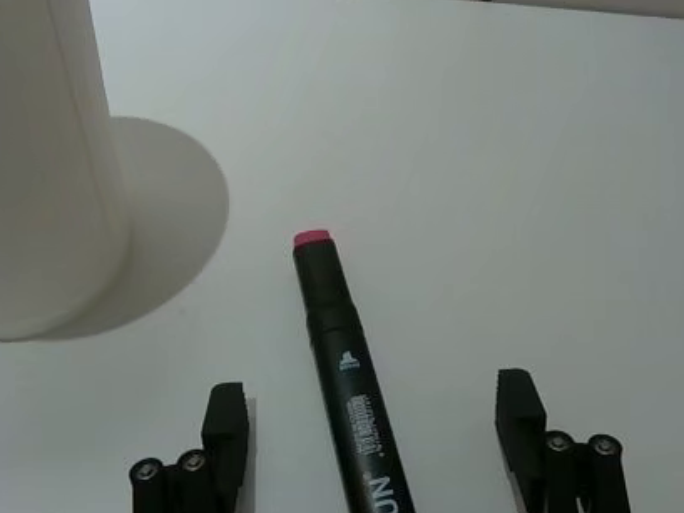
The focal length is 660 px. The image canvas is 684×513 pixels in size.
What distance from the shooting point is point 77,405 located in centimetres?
20.0

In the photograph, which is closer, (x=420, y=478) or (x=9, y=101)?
(x=9, y=101)

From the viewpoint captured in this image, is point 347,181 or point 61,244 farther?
point 347,181

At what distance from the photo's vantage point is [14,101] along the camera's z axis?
5.33 inches

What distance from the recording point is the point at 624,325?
0.217 metres

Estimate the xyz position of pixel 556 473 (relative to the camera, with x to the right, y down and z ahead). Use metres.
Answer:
(0.046, 0.046, 0.143)

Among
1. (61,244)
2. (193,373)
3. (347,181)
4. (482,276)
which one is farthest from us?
(347,181)

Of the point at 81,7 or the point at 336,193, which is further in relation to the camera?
the point at 336,193

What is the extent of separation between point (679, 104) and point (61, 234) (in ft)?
0.814

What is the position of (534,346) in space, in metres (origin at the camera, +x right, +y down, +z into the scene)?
(0.062, 0.029, 0.213)

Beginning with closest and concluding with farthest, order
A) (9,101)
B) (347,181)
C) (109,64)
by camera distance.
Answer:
(9,101)
(347,181)
(109,64)

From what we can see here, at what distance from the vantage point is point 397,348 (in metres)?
0.212

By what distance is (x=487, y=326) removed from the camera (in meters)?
0.216

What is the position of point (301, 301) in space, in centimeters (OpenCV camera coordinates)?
(-1.3, 1.5, 21.9)

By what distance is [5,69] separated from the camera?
128 mm

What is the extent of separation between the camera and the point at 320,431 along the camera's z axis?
0.197m

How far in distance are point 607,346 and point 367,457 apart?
92 mm

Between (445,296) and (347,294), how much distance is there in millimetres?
38

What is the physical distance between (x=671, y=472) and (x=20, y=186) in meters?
0.191

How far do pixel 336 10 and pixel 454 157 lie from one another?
98mm

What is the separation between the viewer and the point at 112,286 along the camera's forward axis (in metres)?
0.221

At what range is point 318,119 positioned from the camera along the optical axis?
0.264 m
